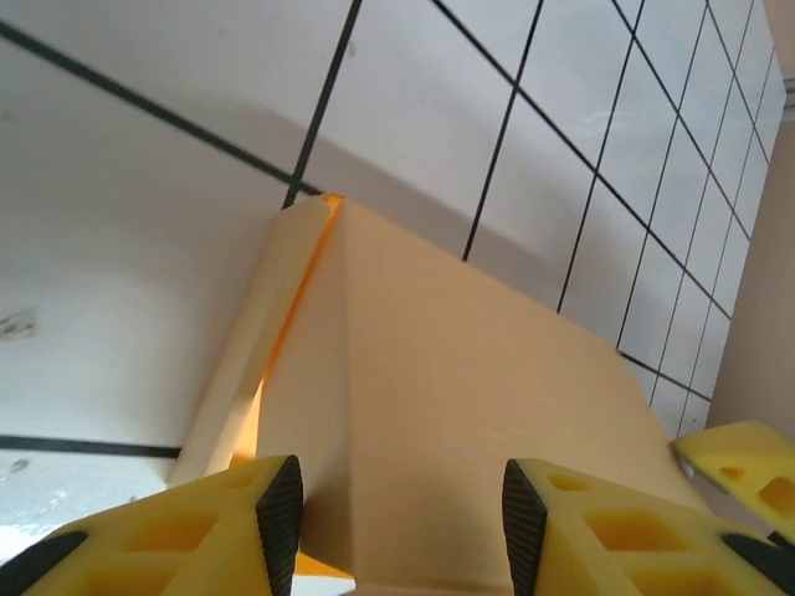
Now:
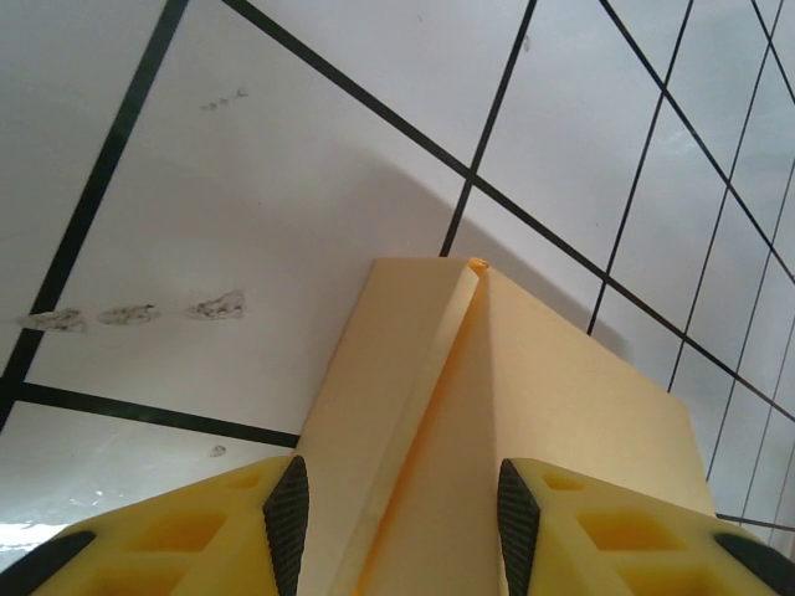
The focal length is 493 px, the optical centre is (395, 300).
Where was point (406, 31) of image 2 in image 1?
[205, 46]
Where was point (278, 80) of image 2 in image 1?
[55, 102]
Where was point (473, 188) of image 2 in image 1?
[298, 194]
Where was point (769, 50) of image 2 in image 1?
[633, 43]
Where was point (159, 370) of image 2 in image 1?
out of view
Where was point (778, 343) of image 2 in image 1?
[661, 317]
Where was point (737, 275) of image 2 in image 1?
[612, 257]
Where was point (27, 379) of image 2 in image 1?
out of view
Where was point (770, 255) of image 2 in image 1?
[648, 236]
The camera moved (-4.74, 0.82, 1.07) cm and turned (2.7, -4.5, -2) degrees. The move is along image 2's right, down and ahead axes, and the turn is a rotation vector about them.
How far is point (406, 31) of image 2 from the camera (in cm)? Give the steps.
Same point in image 1: (205, 46)
Lens distortion: small
Corrected for the turn = (205, 46) rotated by (-2.7, 4.5, 2) degrees = (260, 75)
Shift in x = 260 - 406 = -146 px
Pixels from centre = 260 - 395 = -135 px
Depth = (focal length * move right - pixels from centre * move ahead) / shift = (493 * (-4.74) - (-135) * 1.07) / (-146) = (-2336.82 - (-144.45)) / (-146) = -2192.37 / (-146) = 15.0 cm
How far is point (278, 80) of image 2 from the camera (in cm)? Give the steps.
Same point in image 1: (55, 102)
Lens distortion: small
Corrected for the turn = (55, 102) rotated by (-2.7, 4.5, 2) degrees = (121, 127)
Shift in x = 121 - 278 = -157 px
Pixels from centre = 121 - 395 = -274 px
Depth = (focal length * move right - pixels from centre * move ahead) / shift = (493 * (-4.74) - (-274) * 1.07) / (-157) = (-2336.82 - (-293.18)) / (-157) = -2043.64 / (-157) = 13.0 cm
